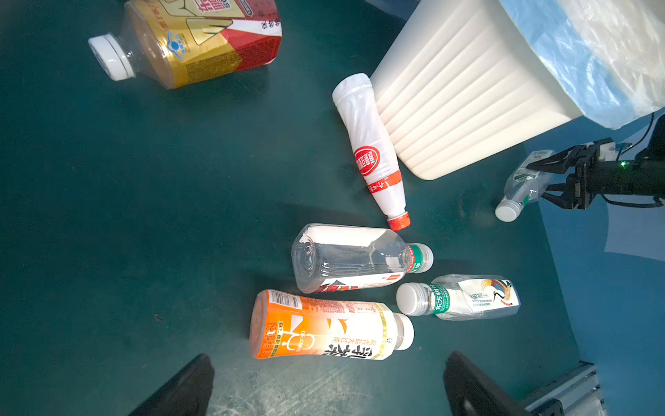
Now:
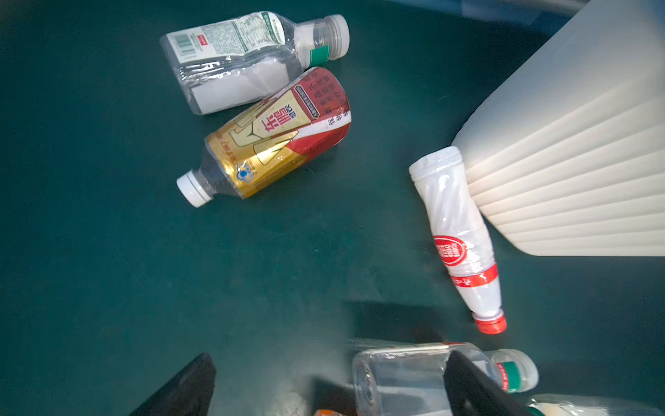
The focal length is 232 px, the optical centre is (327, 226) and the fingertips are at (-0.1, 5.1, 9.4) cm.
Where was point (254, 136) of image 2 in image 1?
[187, 10]
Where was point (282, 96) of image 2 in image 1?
out of view
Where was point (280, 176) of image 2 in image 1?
[212, 72]
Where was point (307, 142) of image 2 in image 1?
[241, 37]
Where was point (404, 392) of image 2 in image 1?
[340, 251]
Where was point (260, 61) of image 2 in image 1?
out of view
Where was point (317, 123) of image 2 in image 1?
[250, 21]
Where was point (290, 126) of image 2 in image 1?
[224, 14]
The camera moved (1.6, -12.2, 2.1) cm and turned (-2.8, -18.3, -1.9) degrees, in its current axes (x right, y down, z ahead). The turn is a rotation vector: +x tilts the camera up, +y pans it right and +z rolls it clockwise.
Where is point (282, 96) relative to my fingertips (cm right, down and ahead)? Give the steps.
Match in image 1: out of view, so can't triangulate
Estimated depth ≈ 22.4 cm
Right of the camera ≈ -4.4 cm
Down from the camera ≈ -11.7 cm
From the fingertips = (right, down, depth) − fingertips = (-4.4, -11.7, 22.4) − (-0.1, 5.1, 9.4) = (-4.3, -16.8, 13.0) cm
Between the fingers? no
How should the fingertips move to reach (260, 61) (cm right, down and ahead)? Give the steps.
Match in image 1: out of view, so can't triangulate
Estimated depth ≈ 24.3 cm
Right of the camera ≈ -7.0 cm
Down from the camera ≈ -16.1 cm
From the fingertips = (right, down, depth) − fingertips = (-7.0, -16.1, 24.3) − (-0.1, 5.1, 9.4) = (-6.9, -21.2, 14.9) cm
Between the fingers? no
